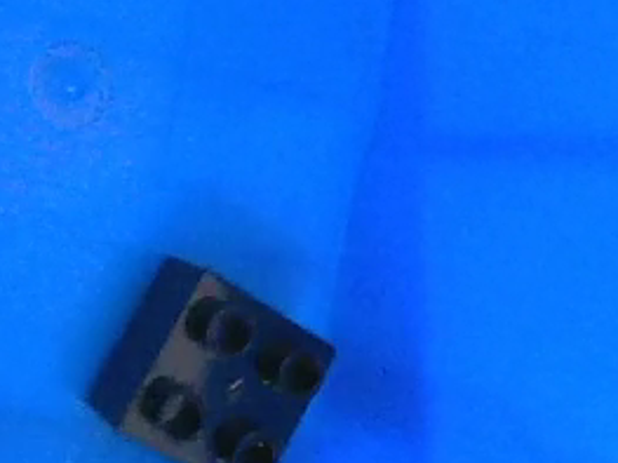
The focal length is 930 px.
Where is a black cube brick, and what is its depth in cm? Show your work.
Position in the image: (212, 377)
Edges: (125, 329), (297, 422)
Size in pixels = sqrt((297 - 125)^2 + (422 - 329)^2) = 196 px
Actual size ≈ 3.6 cm
Depth = focal length * actual size / size in pixels = 930 * 3.6 / 196 = 17.1 cm
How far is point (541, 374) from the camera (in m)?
0.143
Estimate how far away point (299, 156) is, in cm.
18.8
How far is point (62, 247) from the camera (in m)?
0.168
